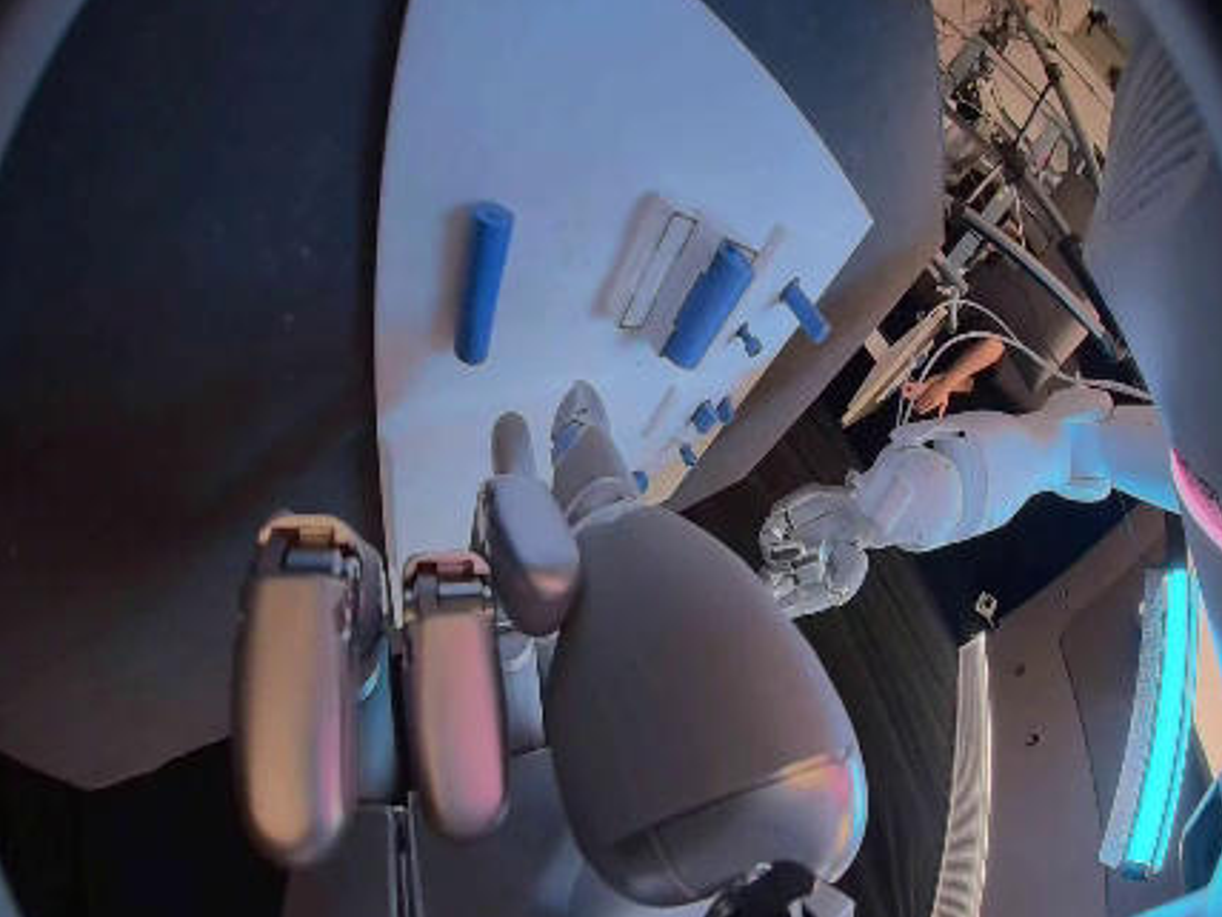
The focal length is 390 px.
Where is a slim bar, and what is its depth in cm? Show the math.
Location: (481, 281)
Endpoints: (474, 365), (493, 203)
Size in the image = √((493 − 474)² + (365 − 203)²) = 163 px
Physical size ≈ 5.0 cm
Depth = focal length × physical size ÷ size in the image = 390 × 5.0 ÷ 163 = 12.0 cm
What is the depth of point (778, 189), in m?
0.18
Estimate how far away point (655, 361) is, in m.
0.25
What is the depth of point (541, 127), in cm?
10.2
